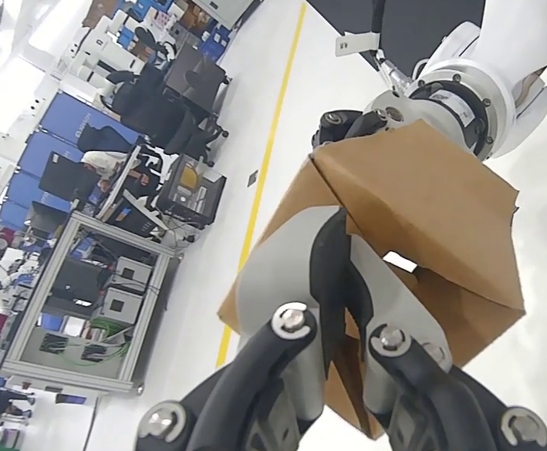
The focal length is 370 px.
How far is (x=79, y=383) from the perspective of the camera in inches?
108.30

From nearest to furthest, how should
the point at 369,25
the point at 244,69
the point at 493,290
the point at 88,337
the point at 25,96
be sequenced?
the point at 493,290 < the point at 369,25 < the point at 88,337 < the point at 244,69 < the point at 25,96

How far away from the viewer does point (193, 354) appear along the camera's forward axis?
246.6 cm

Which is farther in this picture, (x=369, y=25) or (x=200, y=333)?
(x=200, y=333)

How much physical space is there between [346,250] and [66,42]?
7960 millimetres

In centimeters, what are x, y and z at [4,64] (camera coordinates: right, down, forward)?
(-437.0, -262.0, 664.5)

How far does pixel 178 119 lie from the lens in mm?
4119

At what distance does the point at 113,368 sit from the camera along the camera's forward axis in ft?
9.62

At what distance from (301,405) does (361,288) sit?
0.04 metres

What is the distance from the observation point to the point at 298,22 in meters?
3.69

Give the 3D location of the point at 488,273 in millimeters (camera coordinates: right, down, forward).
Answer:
(81, 18, 127)

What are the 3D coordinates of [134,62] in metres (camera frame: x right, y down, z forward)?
(-1.537, -1.816, 4.453)

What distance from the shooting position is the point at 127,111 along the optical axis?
4.08 metres

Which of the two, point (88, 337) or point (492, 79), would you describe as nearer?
point (492, 79)

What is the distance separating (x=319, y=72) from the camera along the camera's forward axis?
2743 millimetres

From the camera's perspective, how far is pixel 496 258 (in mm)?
134

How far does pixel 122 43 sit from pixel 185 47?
73.7 cm

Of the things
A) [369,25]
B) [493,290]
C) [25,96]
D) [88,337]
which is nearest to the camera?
[493,290]

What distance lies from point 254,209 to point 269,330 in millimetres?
2530

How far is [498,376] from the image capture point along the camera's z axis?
333 mm

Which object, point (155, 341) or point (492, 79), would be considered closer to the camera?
point (492, 79)

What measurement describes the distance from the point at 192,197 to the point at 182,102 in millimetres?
1509

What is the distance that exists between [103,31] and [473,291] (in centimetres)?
510.0
